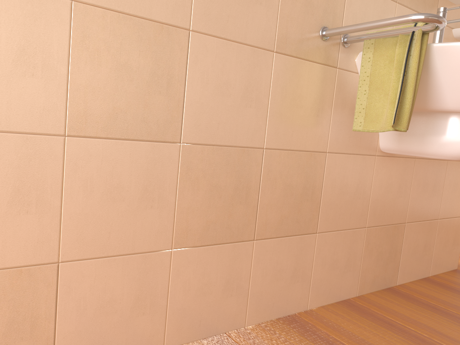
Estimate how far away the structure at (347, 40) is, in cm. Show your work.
Edge pixels: (322, 38), (446, 20)
Real size ≈ 34.5 cm
Apparent size = √((446 - 322)² + (38 - 20)²) = 125 px
Focal length ≈ 400 px
Distance from the camera = focal length × real size / apparent size = 400 × 34.5 / 125 = 110.4 cm
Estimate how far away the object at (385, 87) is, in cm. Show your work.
Edge pixels: (396, 36), (380, 132)
Real size ≈ 27.8 cm
Apparent size = √((396 - 380)² + (132 - 36)²) = 97 px
Distance from the camera = focal length × real size / apparent size = 400 × 27.8 / 97 = 114.6 cm
